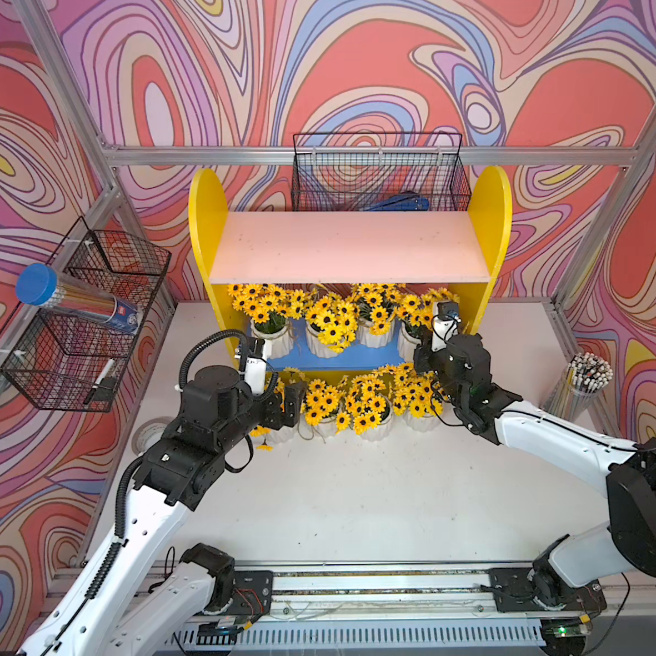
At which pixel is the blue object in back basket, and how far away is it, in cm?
(408, 201), 90.3 cm
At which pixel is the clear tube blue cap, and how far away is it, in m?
(38, 285), 0.640 m
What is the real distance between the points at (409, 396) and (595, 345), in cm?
59.9
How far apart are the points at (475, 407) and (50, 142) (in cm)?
91.0
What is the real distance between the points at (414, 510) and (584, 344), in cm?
71.6
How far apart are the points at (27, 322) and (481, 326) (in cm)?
80.0
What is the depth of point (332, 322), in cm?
80.7
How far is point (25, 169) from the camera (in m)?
0.706
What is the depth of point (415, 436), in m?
0.952
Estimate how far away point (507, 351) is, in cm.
111.1
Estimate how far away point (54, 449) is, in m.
0.778
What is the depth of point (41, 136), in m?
0.747
